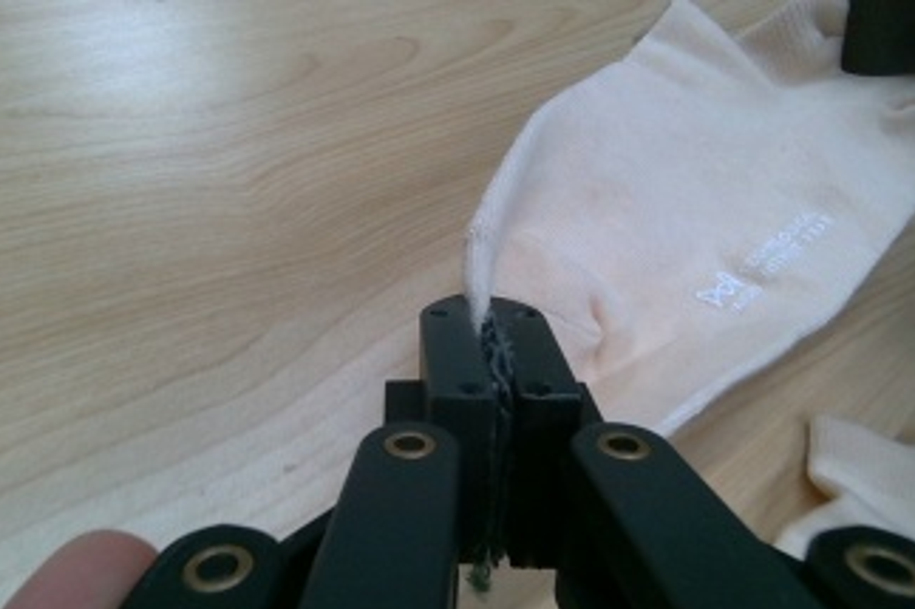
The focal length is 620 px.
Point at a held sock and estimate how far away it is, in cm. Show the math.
Location: (698, 239)
Edges: (584, 79), (841, 311)
Size in pixels = sqrt((841 - 584)^2 + (311 - 79)^2) = 346 px
Actual size ≈ 8.4 cm
Depth = focal length * actual size / size in pixels = 620 * 8.4 / 346 = 15.1 cm
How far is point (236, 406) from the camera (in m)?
0.15
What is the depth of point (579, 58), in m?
0.26
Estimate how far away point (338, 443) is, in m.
0.15
